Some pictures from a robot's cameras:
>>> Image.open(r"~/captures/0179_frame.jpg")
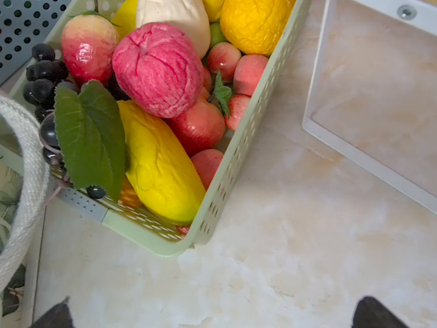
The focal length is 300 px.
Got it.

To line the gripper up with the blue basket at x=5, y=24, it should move 24 centimeters left and 5 centimeters up.
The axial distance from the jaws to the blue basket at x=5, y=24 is 32 centimeters.
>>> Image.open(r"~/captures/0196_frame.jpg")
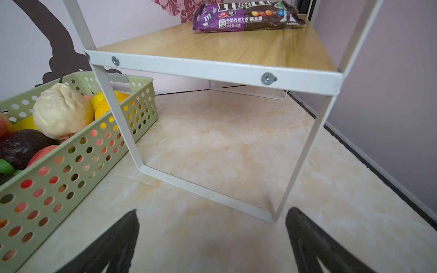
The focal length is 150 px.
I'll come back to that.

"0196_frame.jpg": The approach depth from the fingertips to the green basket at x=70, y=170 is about 8 centimeters.
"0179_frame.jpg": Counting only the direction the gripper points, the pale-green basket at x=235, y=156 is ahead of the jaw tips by 14 centimeters.
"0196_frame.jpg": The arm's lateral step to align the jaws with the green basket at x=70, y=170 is 17 centimeters left.
